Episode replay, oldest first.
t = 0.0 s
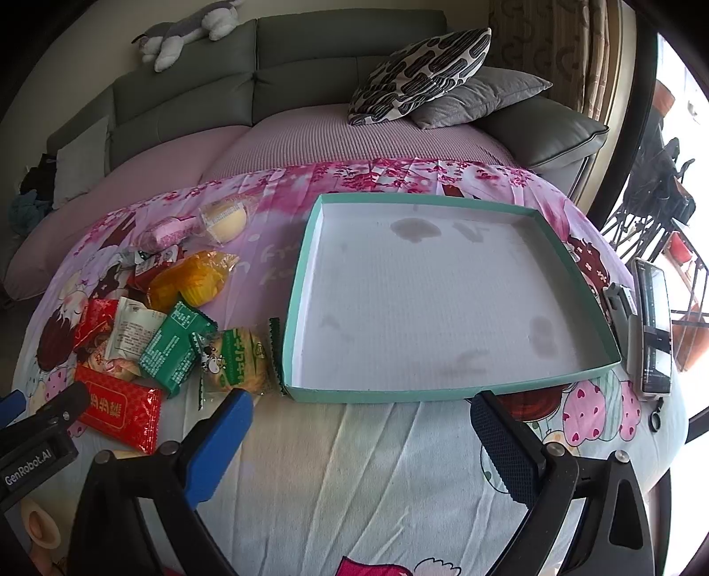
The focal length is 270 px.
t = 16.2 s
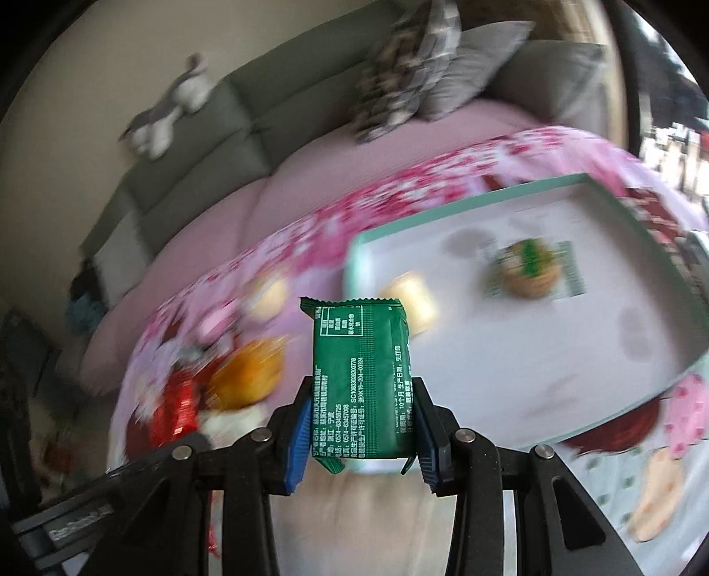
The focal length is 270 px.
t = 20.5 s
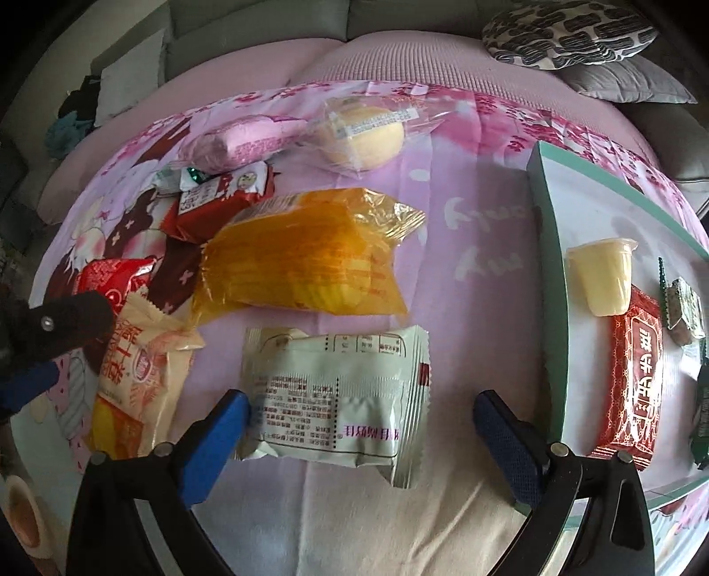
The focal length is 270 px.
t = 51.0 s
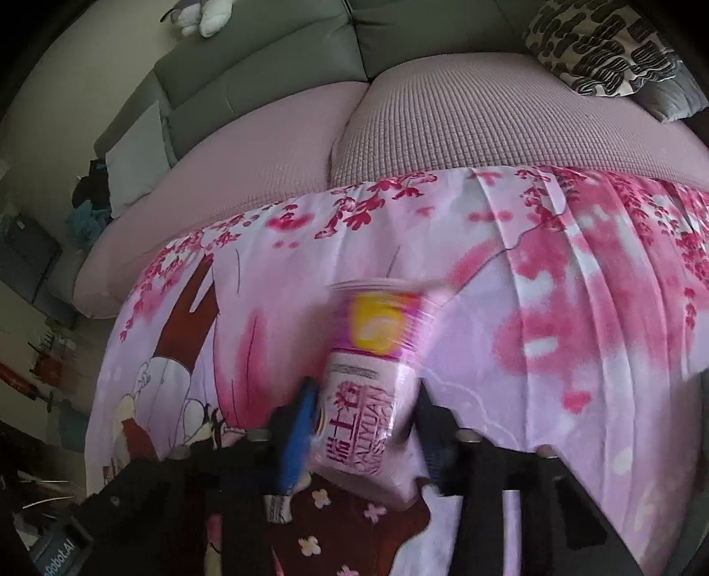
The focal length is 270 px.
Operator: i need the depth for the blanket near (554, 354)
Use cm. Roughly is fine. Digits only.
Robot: 11
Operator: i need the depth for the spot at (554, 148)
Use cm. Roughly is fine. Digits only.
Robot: 17
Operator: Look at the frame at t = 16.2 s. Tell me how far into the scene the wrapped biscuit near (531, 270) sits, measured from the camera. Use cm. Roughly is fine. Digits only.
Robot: 18
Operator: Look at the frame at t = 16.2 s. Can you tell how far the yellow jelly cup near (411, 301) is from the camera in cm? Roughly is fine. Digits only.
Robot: 20
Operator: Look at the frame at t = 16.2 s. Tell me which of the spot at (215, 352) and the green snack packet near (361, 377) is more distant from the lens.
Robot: spot at (215, 352)
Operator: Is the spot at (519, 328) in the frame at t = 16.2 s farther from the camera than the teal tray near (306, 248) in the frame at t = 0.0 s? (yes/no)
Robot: No
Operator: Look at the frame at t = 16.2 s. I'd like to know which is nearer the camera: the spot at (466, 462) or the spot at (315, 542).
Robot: spot at (466, 462)
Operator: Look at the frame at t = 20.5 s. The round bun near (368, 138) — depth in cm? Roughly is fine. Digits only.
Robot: 14
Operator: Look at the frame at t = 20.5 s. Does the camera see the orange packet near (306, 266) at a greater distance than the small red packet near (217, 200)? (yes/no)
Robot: No
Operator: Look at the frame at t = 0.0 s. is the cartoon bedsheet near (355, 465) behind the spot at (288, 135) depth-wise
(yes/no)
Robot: No
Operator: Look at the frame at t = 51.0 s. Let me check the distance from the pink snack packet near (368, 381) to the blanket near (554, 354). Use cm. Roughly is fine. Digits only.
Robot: 9
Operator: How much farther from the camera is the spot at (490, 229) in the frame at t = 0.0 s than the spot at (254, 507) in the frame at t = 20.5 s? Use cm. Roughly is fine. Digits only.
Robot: 21
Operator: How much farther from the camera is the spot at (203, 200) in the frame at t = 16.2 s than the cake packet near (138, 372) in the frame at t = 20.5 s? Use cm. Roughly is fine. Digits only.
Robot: 85
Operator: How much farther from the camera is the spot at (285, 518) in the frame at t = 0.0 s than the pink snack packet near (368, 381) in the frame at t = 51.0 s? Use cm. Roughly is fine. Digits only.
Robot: 4
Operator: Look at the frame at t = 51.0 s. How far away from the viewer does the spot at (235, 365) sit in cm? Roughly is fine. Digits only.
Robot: 17
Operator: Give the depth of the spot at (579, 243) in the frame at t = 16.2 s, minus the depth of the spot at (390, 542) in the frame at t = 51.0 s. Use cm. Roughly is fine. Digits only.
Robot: 10
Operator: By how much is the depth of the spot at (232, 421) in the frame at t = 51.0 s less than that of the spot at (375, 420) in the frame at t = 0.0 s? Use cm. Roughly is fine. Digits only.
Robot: 3
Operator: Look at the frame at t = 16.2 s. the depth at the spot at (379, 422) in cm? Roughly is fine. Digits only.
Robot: 9
